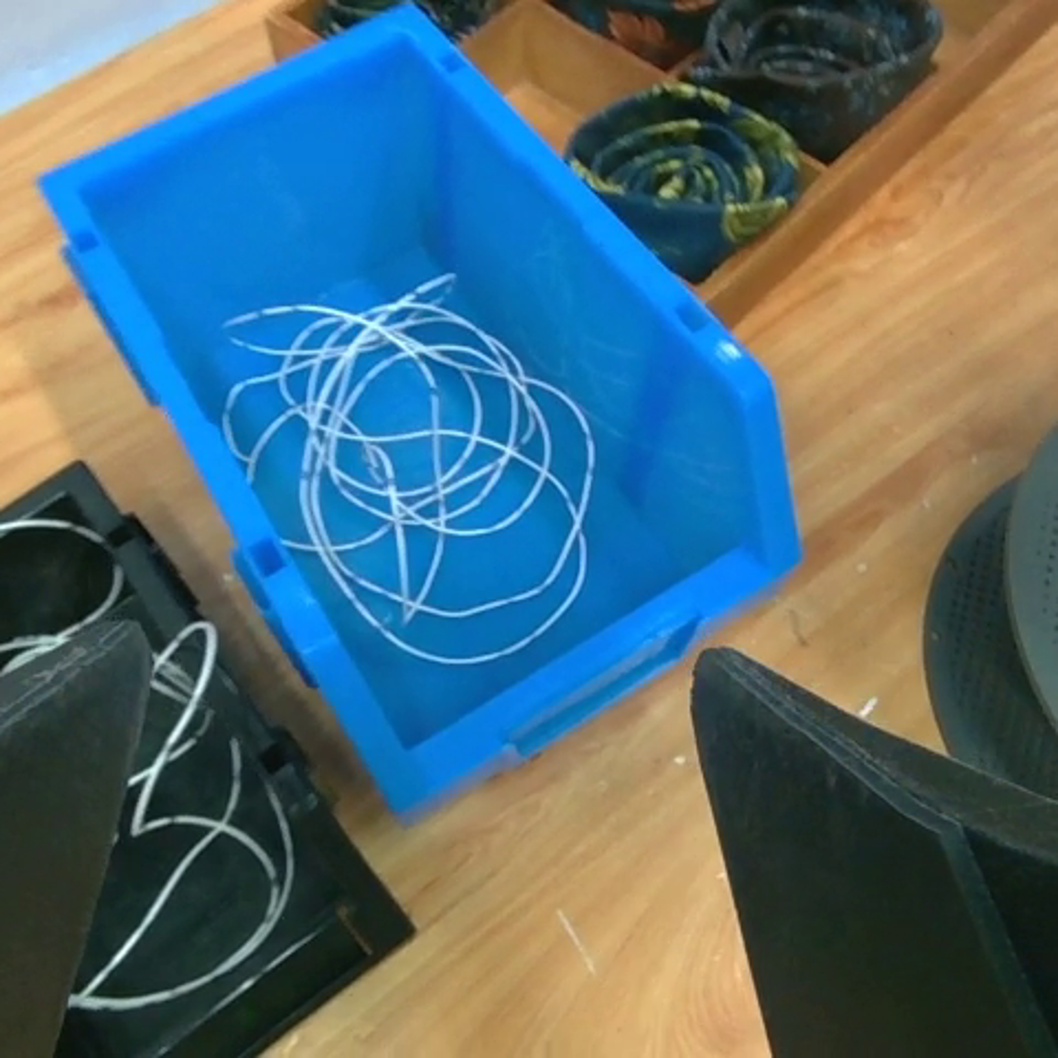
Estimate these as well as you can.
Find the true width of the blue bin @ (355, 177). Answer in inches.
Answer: It measures about 5.9 in.
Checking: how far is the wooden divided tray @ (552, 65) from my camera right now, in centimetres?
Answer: It's about 45.8 cm away.
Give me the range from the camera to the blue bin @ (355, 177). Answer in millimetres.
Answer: Roughly 383 mm from the viewpoint.
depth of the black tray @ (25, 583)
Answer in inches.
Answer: 12.9 in.
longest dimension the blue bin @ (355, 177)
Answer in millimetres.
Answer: Probably 250 mm.
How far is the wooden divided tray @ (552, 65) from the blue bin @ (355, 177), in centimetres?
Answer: It's about 14.4 cm.
